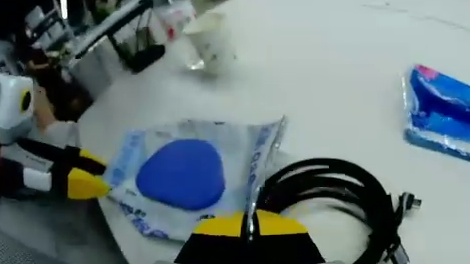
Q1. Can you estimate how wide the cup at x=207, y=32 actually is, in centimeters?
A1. 4.7 cm.

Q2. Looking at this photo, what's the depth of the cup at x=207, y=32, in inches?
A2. 9.7 in.

